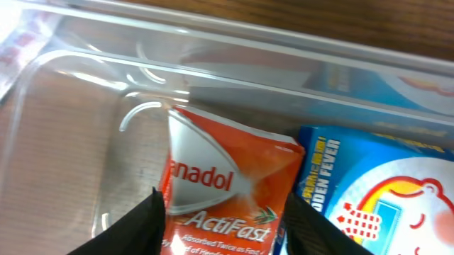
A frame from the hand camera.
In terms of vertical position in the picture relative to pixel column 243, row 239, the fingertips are further up.
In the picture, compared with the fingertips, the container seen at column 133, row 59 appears higher.
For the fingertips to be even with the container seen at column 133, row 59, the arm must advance 81 millimeters.
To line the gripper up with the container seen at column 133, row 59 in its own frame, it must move 49 millimeters up.
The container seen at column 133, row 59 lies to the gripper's left.
